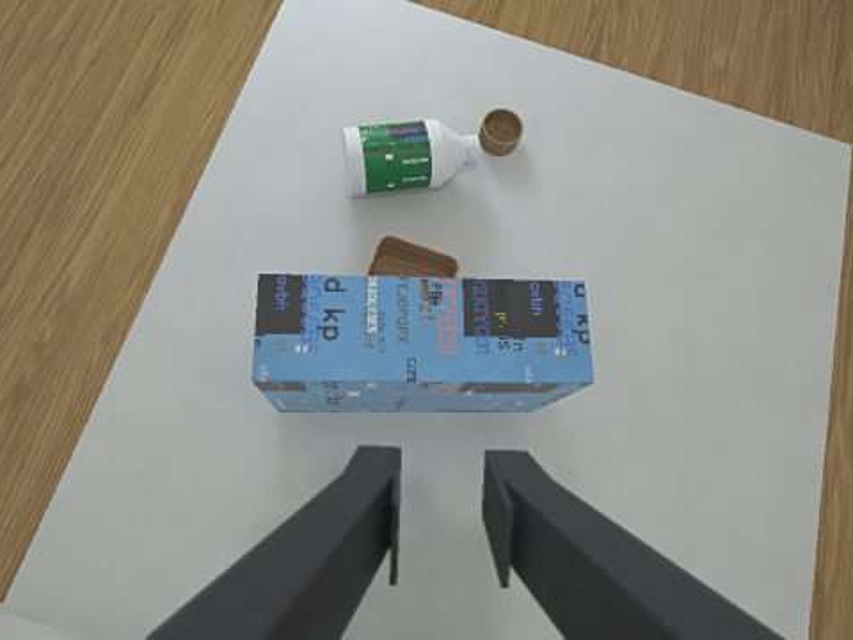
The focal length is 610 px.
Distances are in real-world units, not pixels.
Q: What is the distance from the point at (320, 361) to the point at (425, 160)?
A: Around 10.4 in
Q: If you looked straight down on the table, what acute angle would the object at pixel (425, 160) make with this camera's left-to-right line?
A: Around 10 deg
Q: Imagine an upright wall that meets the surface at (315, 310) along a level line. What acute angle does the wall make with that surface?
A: Around 90 deg
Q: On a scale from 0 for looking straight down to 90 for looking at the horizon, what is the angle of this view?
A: Around 18 deg
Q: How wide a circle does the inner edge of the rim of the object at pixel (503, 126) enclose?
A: Around 1.6 in
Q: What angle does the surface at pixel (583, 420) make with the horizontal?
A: Around 0 deg
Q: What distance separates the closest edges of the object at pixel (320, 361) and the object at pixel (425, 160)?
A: Around 5.4 in
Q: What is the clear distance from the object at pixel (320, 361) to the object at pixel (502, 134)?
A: Around 8.1 in
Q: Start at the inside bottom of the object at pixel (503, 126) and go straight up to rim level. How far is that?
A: Around 0.7 in
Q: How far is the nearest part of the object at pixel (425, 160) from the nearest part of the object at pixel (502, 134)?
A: Around 0.7 in
